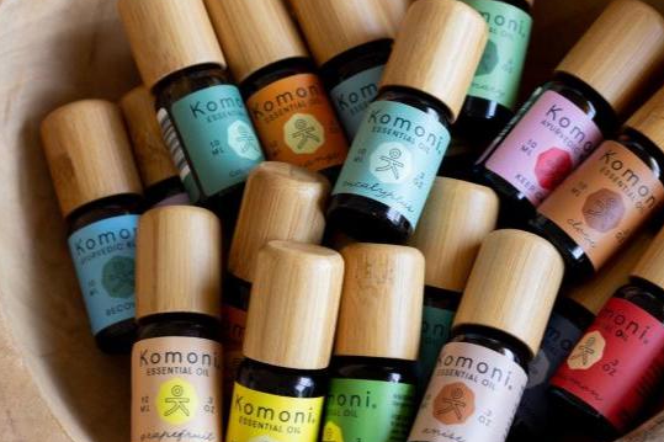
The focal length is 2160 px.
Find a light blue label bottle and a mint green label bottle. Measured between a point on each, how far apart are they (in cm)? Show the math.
Light blue label bottle: at (106, 269), depth ≈ 62.2 cm
Mint green label bottle: at (500, 51), depth ≈ 64.0 cm
Offset across the image ≈ 13.1 cm
Depth offset = 64.0 − 62.2 = 1.8 cm
Distance = √(offset across the image² + depth offset²) = √(13.1² + 1.8²) = 13.2 cm
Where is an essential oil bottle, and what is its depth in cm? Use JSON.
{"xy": [178, 344], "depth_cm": 59.4}
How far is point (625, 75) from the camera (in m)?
0.626
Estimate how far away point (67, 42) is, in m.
0.655
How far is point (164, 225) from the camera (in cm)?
60.5
